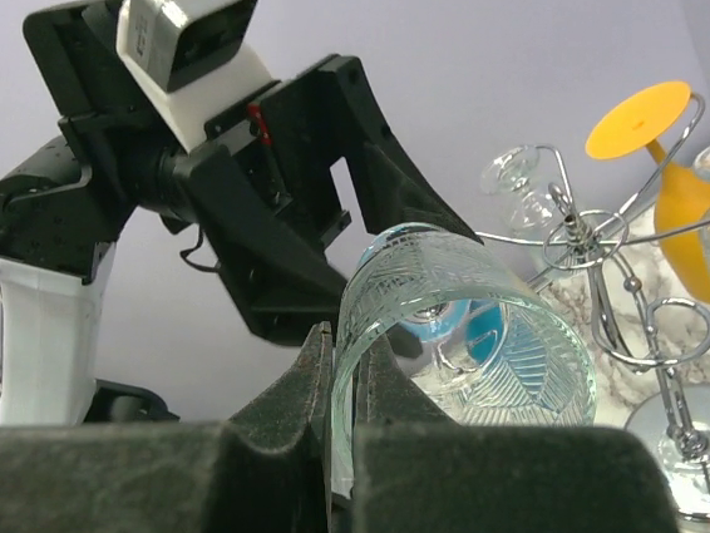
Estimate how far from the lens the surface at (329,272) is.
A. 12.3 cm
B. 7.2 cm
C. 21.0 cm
C
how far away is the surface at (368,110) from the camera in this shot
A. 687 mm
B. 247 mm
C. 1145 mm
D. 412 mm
B
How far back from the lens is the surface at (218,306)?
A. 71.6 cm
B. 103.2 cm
A
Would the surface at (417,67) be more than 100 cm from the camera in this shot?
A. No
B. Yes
A
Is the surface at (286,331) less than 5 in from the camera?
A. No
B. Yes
A
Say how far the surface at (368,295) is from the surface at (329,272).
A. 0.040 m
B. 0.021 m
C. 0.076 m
C
